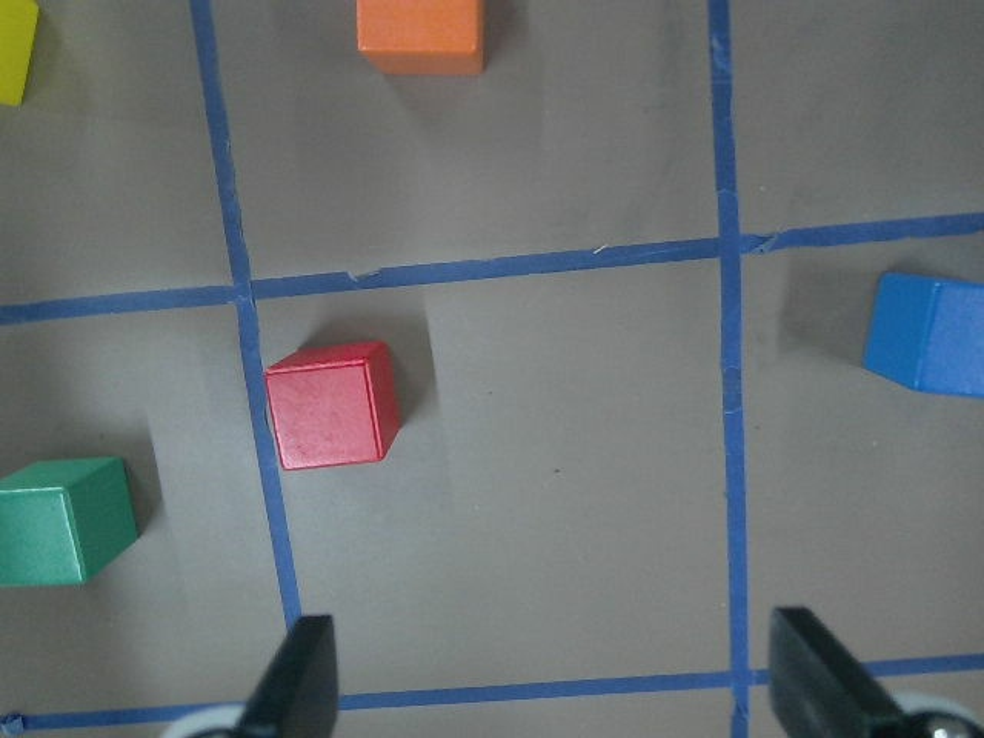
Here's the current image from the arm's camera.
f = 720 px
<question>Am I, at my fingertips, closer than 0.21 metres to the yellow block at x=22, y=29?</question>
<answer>nope</answer>
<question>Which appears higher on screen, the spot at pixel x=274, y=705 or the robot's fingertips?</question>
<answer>the robot's fingertips</answer>
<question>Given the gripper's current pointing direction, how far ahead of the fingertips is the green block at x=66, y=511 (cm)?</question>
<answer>approximately 17.5 centimetres</answer>
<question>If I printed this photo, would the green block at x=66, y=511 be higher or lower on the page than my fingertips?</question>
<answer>higher</answer>
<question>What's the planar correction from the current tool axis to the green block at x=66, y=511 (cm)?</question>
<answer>left by 21.5 centimetres; down by 2.9 centimetres</answer>
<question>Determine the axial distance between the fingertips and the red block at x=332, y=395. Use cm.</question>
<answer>approximately 16.7 centimetres</answer>
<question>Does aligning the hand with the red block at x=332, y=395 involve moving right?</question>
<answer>nope</answer>
